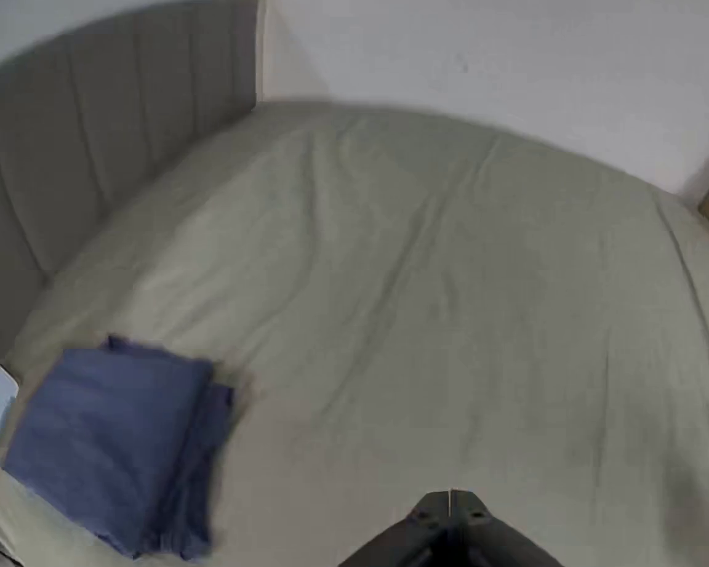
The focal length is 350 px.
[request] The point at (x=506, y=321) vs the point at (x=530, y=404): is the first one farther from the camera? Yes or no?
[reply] Yes
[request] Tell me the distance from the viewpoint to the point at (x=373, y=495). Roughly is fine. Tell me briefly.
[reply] 0.24 m from the camera.
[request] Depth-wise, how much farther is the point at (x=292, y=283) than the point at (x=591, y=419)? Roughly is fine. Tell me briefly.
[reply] Around 0.15 m deeper.
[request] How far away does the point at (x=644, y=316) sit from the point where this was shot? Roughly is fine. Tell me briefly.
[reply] Somewhere near 0.38 m.
